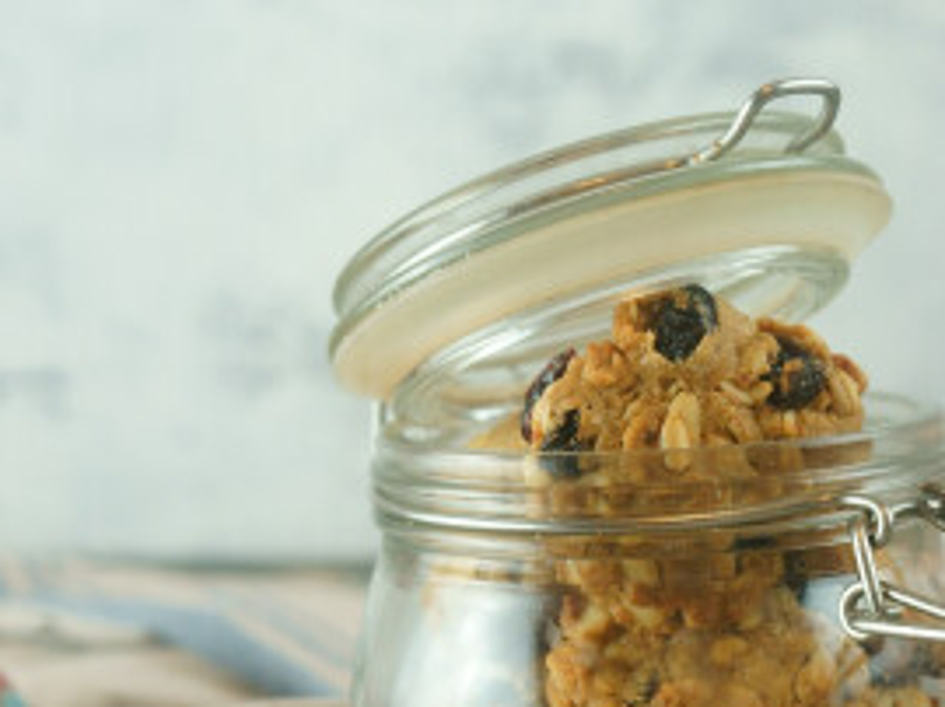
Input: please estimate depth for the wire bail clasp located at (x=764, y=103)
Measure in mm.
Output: 545 mm.
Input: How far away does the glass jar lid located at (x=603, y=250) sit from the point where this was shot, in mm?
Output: It's about 545 mm away.
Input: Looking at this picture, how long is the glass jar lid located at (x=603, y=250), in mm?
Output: About 104 mm, I think.
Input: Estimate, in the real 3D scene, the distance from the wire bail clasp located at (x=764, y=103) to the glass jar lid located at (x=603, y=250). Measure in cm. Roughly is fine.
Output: approx 4 cm
